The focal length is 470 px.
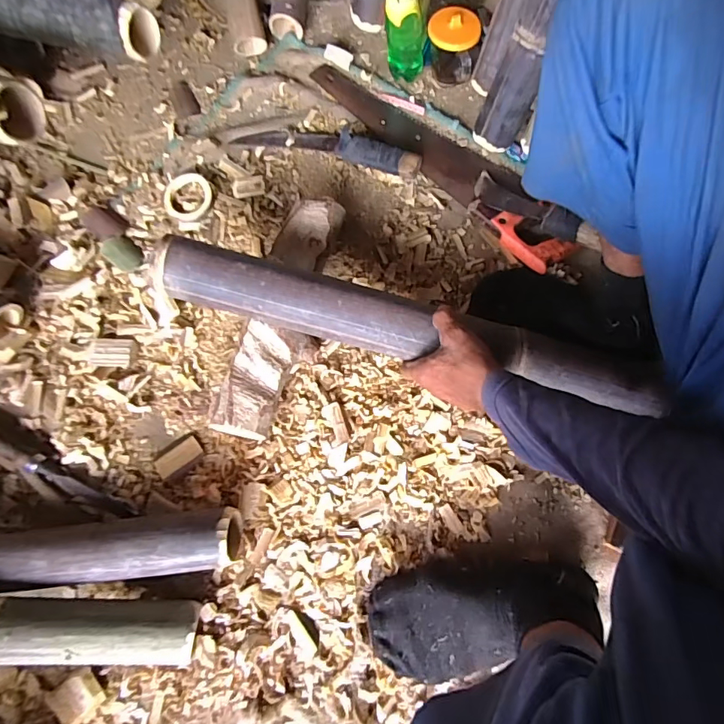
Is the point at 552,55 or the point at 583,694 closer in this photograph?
the point at 583,694

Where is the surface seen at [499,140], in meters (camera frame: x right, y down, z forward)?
(0.210, -0.336, 0.659)

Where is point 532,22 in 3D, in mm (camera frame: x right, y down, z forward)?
(212, -421, 523)

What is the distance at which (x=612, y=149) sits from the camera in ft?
1.04

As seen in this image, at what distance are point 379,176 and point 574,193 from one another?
0.35 meters

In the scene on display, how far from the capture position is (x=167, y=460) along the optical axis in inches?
24.09

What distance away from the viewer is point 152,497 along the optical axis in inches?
23.49

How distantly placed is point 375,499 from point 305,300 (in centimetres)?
25.4

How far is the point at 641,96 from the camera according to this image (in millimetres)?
273

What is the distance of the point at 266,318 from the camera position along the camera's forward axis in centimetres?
56.2

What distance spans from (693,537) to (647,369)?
0.995 ft

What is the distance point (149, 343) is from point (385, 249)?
0.34m

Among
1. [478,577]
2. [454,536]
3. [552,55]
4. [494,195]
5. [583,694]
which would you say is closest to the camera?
[583,694]

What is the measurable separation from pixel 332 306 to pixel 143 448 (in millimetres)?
301

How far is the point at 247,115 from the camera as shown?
730 mm

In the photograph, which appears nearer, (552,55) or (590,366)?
(552,55)

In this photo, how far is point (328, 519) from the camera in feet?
1.90

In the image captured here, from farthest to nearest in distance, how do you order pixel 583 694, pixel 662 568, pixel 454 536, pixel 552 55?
pixel 454 536
pixel 552 55
pixel 662 568
pixel 583 694

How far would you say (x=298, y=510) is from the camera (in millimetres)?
588

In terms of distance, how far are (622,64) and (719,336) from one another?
22.0 cm

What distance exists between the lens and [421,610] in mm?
522

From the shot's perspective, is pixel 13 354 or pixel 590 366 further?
pixel 13 354

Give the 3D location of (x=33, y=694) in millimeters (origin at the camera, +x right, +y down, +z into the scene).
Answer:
(-349, 354, 574)
